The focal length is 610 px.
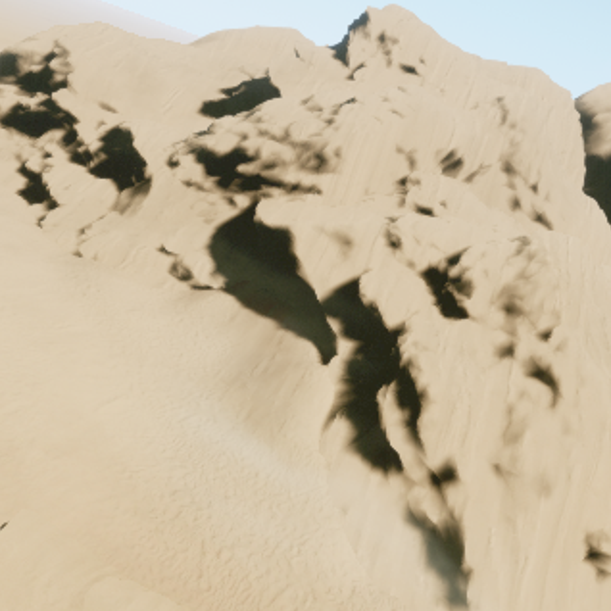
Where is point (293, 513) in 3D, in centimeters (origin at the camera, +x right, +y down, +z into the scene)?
(-32, 879, 2777)

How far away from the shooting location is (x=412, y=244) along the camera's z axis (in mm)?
40360

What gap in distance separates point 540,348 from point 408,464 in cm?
936

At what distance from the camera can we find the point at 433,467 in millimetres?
28631

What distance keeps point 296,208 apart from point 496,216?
16.0m

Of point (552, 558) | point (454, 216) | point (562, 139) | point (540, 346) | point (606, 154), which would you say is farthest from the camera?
point (606, 154)

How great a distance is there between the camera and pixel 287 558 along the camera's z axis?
25.7 m

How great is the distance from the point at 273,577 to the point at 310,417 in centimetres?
920

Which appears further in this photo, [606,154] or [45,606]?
[606,154]

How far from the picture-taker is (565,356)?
3038 cm

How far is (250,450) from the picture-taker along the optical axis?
3067cm

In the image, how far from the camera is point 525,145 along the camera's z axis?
171 feet

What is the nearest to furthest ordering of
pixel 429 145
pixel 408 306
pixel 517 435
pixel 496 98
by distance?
pixel 517 435 → pixel 408 306 → pixel 429 145 → pixel 496 98

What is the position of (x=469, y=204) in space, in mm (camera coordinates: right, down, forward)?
(12855, -7907, 45913)

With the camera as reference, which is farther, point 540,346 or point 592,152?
point 592,152

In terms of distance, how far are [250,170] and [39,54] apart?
2947 centimetres

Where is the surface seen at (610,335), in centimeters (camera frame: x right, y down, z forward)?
(1790, 172, 3428)

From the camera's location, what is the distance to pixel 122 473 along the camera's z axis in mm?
27060

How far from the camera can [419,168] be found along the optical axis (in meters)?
49.8

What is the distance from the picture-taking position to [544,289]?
111ft

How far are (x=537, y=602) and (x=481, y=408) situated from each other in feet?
27.5

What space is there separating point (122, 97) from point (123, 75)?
3.33 metres

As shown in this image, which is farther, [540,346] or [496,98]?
[496,98]
